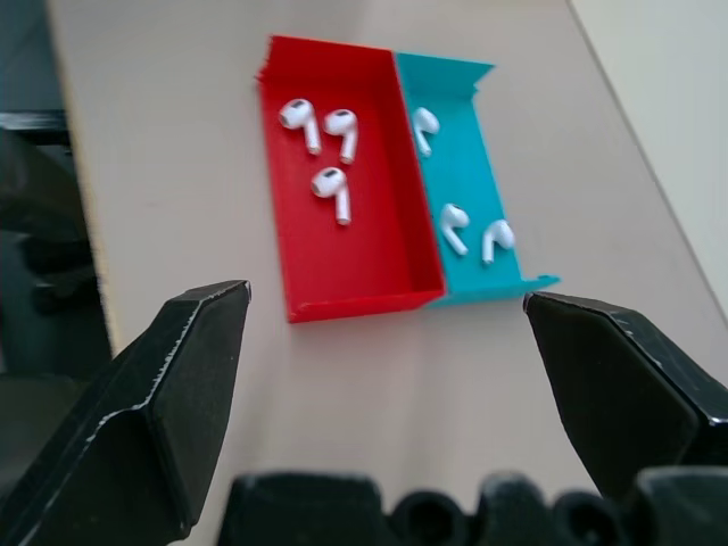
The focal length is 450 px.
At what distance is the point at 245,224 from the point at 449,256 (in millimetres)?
119

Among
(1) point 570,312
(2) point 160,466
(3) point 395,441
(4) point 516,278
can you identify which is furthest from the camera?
(4) point 516,278

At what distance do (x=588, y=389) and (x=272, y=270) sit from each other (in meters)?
0.174

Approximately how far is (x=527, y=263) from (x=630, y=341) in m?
0.228

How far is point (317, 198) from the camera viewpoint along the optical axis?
249 millimetres

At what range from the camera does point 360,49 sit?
0.254 meters

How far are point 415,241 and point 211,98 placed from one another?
0.139 meters

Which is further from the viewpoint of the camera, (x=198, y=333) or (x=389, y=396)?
(x=389, y=396)

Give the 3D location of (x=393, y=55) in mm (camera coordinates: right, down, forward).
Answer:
(20, -126, 261)

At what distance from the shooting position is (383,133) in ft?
0.899

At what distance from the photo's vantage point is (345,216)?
9.64 inches

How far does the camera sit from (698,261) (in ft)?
1.138

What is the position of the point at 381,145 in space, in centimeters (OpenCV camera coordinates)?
(1.4, -7.7, 27.4)

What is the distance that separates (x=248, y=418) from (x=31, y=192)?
379mm

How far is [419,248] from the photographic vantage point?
0.807 feet

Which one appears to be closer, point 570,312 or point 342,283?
point 570,312

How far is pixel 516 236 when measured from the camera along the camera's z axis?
29.2 centimetres

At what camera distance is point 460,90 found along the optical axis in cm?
30.7

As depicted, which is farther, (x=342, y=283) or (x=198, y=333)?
(x=342, y=283)

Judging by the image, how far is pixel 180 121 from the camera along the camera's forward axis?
0.239 m

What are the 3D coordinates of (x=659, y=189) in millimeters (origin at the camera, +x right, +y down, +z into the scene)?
(242, -66, 360)

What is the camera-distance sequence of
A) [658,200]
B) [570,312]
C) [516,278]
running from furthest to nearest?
[658,200] > [516,278] > [570,312]

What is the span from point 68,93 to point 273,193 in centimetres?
11.3
